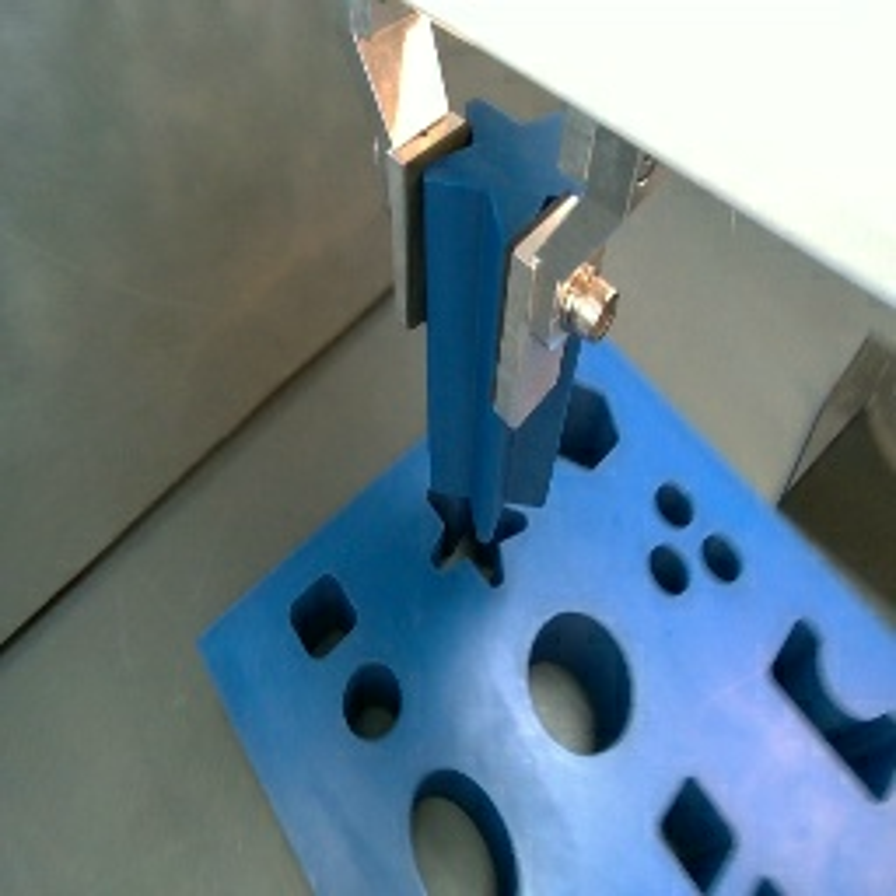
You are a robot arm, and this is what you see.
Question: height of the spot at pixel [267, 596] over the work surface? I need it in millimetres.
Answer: Around 49 millimetres

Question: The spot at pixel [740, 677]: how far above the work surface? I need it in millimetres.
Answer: Around 49 millimetres

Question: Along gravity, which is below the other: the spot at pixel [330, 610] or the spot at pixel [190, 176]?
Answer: The spot at pixel [330, 610]

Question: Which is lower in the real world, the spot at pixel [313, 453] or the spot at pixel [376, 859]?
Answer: The spot at pixel [313, 453]

